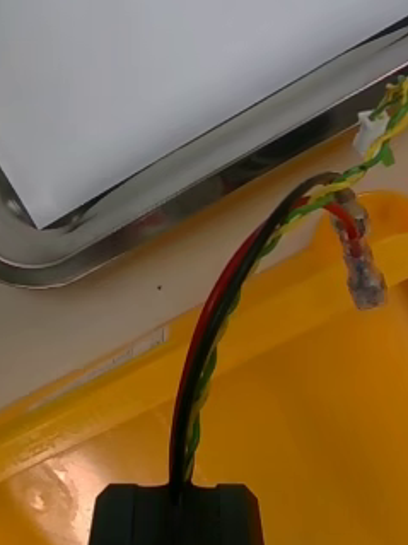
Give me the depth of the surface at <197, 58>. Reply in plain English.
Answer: Relative to the camera, the surface at <197, 58> sits at a depth of 253 millimeters.
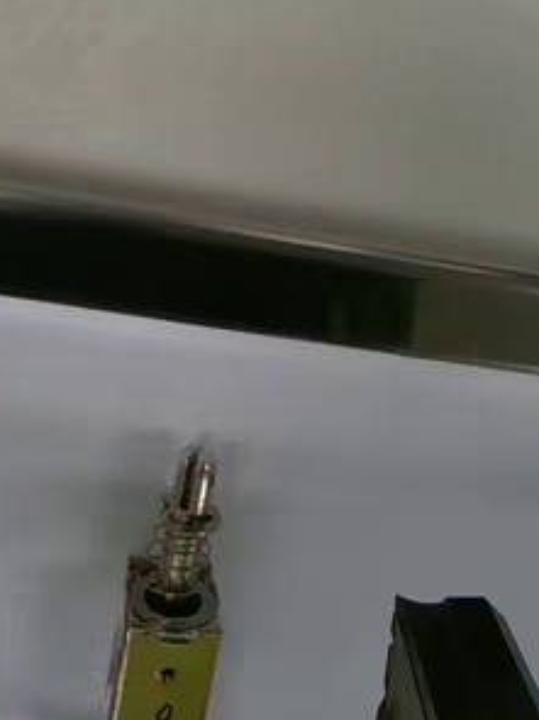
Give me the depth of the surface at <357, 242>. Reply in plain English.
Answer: Relative to the camera, the surface at <357, 242> sits at a depth of 138 millimeters.
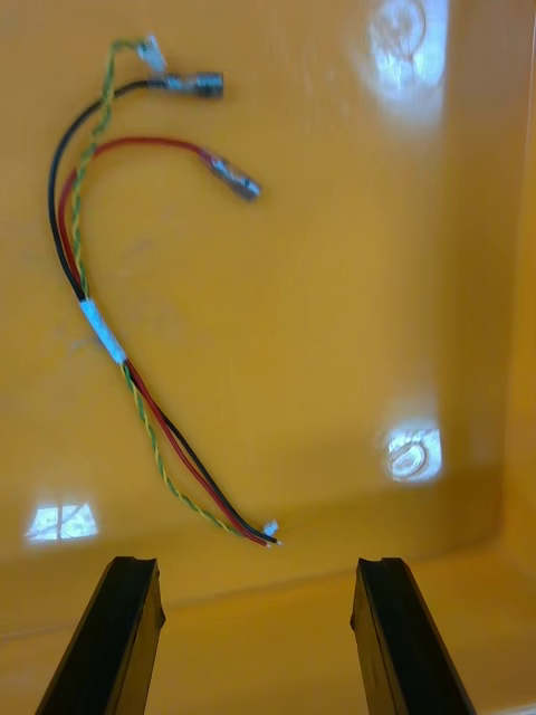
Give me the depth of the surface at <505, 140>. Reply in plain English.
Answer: Relative to the camera, the surface at <505, 140> sits at a depth of 151 millimeters.
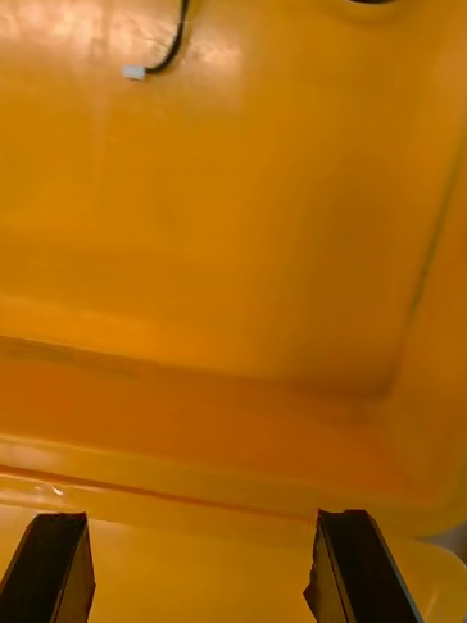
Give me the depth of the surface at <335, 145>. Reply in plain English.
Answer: Relative to the camera, the surface at <335, 145> sits at a depth of 208 millimeters.
